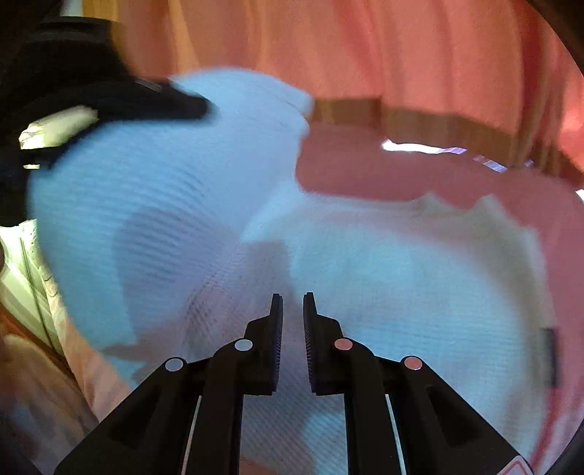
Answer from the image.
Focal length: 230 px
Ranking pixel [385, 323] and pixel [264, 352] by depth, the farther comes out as pixel [385, 323].
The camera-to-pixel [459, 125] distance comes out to 26 cm.
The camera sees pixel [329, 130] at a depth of 43 cm.
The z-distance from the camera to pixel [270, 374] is 7 cm.
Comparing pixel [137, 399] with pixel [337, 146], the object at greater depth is pixel [337, 146].
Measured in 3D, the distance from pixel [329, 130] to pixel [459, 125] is 27 cm.
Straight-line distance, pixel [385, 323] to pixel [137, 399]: 14 cm.
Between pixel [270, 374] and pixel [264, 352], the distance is 1 cm.
